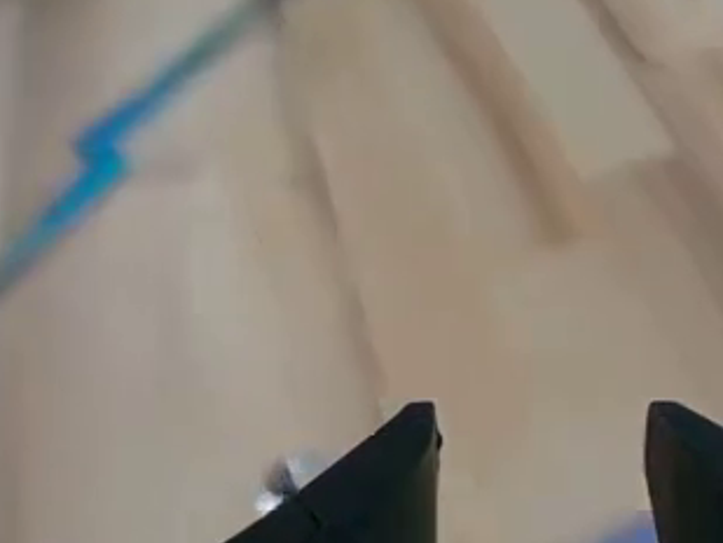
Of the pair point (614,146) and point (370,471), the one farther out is point (614,146).
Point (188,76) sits 15.1 inches from the camera.
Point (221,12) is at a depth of 16.2 inches.
